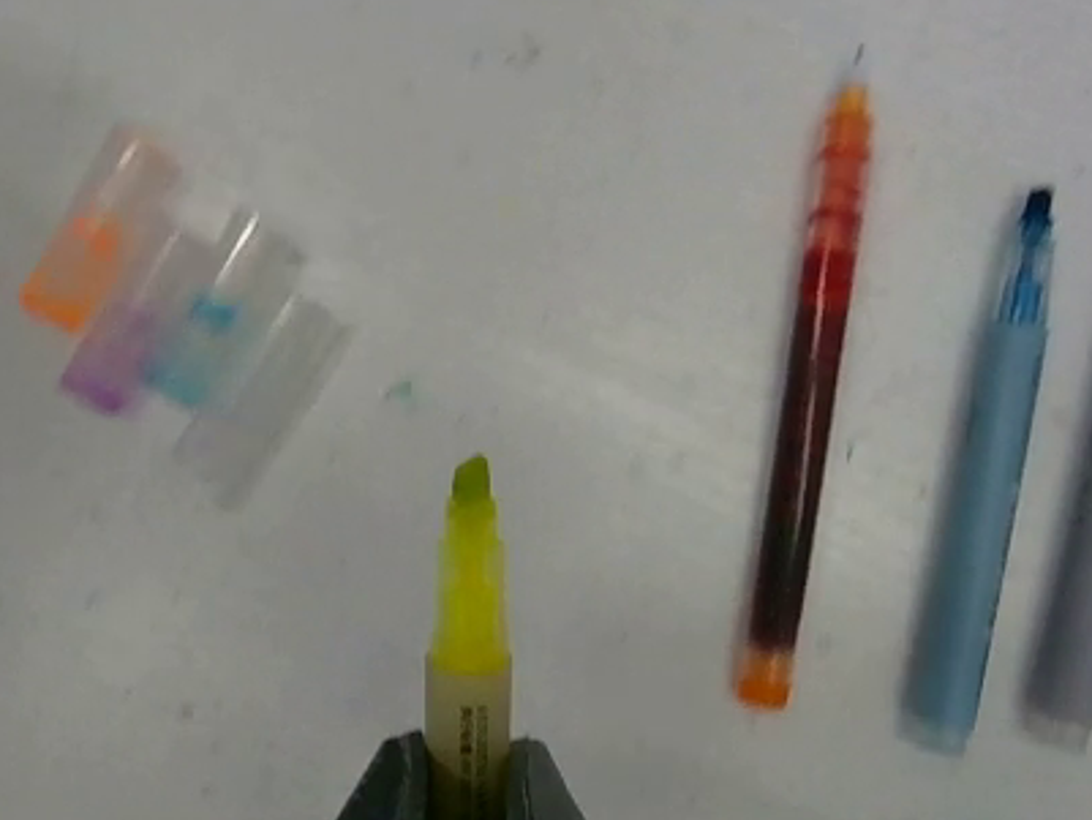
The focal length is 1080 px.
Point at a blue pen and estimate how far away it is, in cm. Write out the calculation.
Location: (949, 668)
Edge pixels: (933, 746), (1039, 189)
Apparent size = √((1039 − 933)² + (746 − 189)²) = 567 px
Actual size ≈ 10.5 cm
Distance = focal length × actual size ÷ apparent size = 1080 × 10.5 ÷ 567 = 20.0 cm
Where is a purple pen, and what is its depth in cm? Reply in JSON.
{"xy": [1074, 655], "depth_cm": 19.8}
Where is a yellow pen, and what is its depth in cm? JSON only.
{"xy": [469, 647], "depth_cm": 12.8}
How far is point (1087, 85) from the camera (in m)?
0.196
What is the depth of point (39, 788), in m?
0.218
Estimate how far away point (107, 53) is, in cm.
20.4
